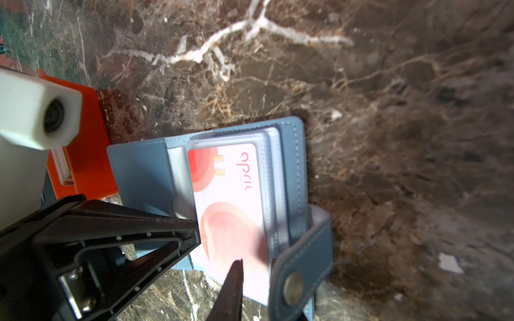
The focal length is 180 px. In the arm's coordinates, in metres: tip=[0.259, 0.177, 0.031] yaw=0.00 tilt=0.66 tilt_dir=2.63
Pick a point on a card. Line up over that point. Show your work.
Card: pixel (223, 167)
Spot straight below the gripper: (261, 260)
Error right in the picture ≈ -0.024 m
Error up in the picture ≈ 0.048 m
Picture right, in the arm's axes = (cos(yaw), sin(yaw)) = (cos(0.00), sin(0.00)) = (1.000, 0.000)
Picture up, in the arm's axes = (-sin(yaw), cos(yaw)) = (0.000, 1.000)
Move = error right · picture right + error up · picture up = -0.024 · (1.000, 0.000) + 0.048 · (0.000, 1.000) = (-0.024, 0.048) m
Goal = tip + move = (0.259, 0.177) + (-0.024, 0.048) = (0.235, 0.225) m
Length of the move = √((-0.024)² + 0.048²) = 0.054 m
Lined up already (within 0.02 m)? 0.054 ≥ 0.02, so no
